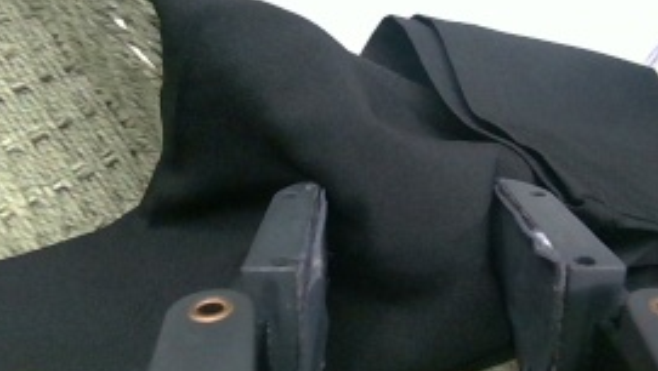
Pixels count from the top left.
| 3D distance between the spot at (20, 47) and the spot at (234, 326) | 22.8 cm |
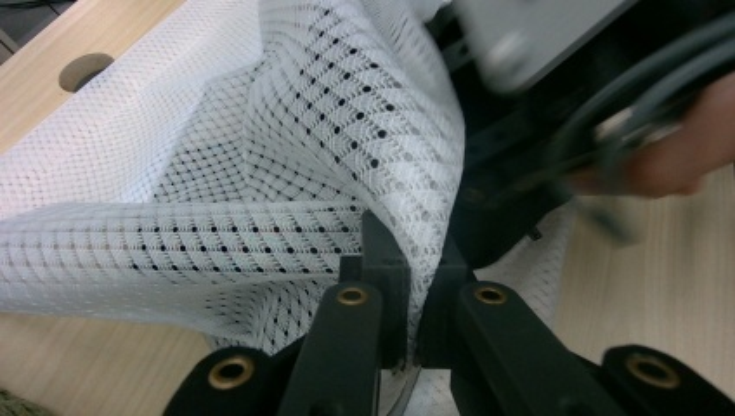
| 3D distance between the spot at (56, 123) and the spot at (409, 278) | 32.3 cm |
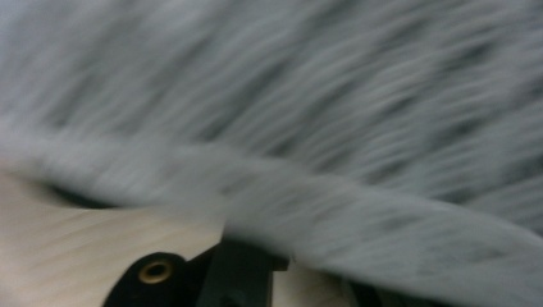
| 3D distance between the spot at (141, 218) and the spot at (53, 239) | 4.5 cm |
